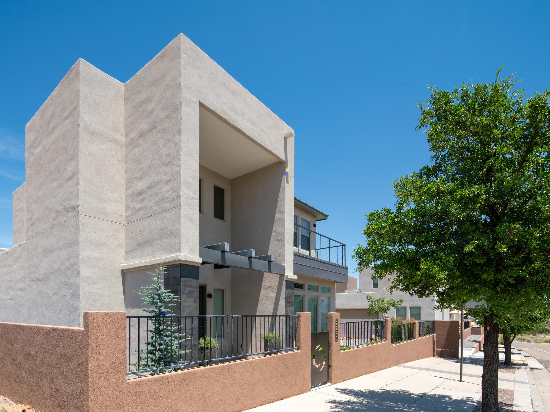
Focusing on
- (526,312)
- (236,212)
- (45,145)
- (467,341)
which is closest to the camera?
(526,312)

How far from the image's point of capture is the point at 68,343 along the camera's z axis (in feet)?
21.5

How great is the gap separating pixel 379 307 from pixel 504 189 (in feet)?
71.3

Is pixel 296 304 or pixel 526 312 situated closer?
pixel 526 312

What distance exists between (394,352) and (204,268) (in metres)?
9.31

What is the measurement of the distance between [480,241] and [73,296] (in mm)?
9980

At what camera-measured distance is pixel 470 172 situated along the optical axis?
9032 millimetres

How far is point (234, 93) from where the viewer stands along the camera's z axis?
11.9 metres

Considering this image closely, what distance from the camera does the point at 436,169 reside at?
32.7 feet

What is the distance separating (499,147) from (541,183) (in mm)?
1055

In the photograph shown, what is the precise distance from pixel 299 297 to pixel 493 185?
10.4 metres

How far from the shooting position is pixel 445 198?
28.6ft

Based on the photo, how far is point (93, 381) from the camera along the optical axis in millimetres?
5985

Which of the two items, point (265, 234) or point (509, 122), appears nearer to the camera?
point (509, 122)

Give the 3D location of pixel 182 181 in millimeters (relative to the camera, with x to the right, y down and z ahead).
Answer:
(-2286, -610, 9520)

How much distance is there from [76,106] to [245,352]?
9.26 metres

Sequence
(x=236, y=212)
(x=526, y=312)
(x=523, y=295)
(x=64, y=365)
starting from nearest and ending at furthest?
(x=64, y=365) → (x=523, y=295) → (x=526, y=312) → (x=236, y=212)

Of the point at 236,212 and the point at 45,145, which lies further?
the point at 236,212

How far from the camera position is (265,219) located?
14052 mm

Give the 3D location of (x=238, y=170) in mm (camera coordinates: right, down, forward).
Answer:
(-1400, -1353, 14609)

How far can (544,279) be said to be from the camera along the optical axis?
7757 millimetres

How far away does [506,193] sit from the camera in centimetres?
805

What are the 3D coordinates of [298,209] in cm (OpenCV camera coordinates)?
(115, 19, 1895)
